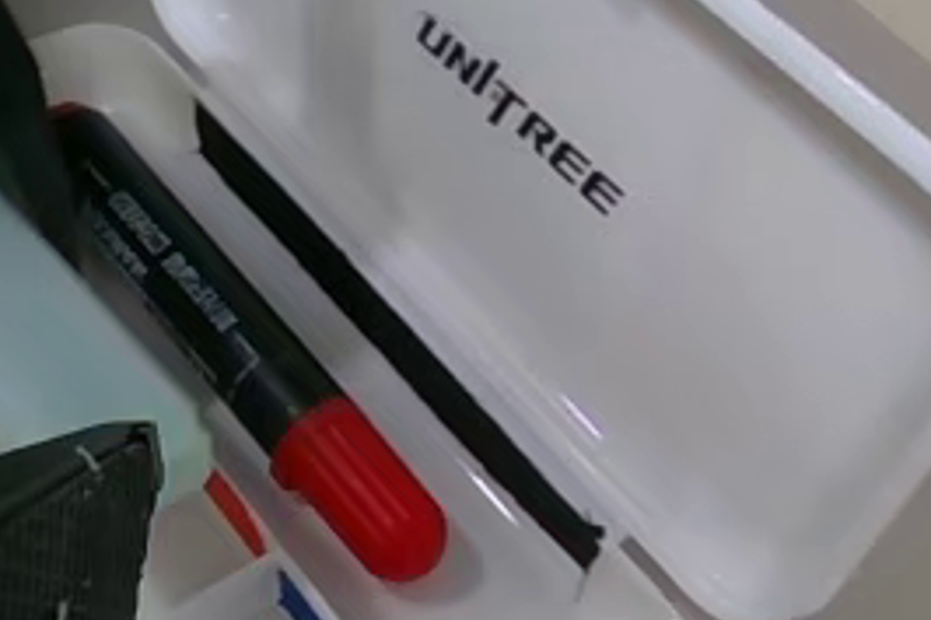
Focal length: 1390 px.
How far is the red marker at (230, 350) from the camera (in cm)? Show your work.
Actual span ≈ 1.7 cm
Edge pixels: (204, 374), (276, 312)
Span in the image = √((276 − 204)² + (374 − 312)²) = 95 px
Depth = focal length × actual span / span in the image = 1390 × 1.7 / 95 = 24.9 cm
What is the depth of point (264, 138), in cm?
29.0
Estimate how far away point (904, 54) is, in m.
0.382
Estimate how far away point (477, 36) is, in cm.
24.1
